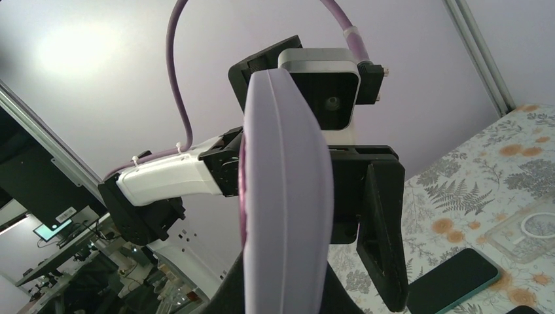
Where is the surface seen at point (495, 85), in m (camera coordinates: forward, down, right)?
(0.730, -0.195, 0.570)

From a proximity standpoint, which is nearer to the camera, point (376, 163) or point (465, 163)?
point (376, 163)

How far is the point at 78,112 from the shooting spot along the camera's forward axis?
0.718m

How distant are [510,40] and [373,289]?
62.6 cm

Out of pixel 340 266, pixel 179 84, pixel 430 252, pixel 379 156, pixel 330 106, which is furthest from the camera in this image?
pixel 179 84

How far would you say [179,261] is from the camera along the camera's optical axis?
1.547ft

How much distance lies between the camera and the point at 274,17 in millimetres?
673

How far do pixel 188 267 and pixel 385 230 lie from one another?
0.420 meters

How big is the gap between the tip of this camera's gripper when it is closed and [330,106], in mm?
93

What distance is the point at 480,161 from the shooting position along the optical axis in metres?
0.635

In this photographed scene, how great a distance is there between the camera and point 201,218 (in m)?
0.828

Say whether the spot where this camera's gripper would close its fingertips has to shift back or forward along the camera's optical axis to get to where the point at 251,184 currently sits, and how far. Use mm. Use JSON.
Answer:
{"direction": "back", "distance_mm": 34}

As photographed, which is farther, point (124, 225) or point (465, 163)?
point (465, 163)

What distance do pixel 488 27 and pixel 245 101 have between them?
0.706m

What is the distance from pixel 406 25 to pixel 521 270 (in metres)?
0.572

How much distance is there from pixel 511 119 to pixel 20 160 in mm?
1314

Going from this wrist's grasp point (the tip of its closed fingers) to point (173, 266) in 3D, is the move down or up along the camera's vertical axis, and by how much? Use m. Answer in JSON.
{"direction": "down", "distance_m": 0.150}

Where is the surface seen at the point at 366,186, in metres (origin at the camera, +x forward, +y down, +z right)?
(0.177, 0.017, 0.056)

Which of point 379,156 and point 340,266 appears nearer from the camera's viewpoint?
point 379,156

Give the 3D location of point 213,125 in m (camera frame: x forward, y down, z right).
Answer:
(0.744, -0.091, -0.174)

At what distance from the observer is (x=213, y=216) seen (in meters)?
0.829

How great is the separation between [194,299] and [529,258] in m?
0.879

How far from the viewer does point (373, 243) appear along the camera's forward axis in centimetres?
17.3

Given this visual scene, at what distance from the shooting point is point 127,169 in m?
0.399

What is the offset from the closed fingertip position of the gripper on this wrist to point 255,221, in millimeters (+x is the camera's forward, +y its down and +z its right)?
(-35, -21, -7)

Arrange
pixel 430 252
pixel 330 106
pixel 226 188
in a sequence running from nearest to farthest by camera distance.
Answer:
pixel 330 106 < pixel 226 188 < pixel 430 252

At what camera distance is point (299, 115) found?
0.069 m
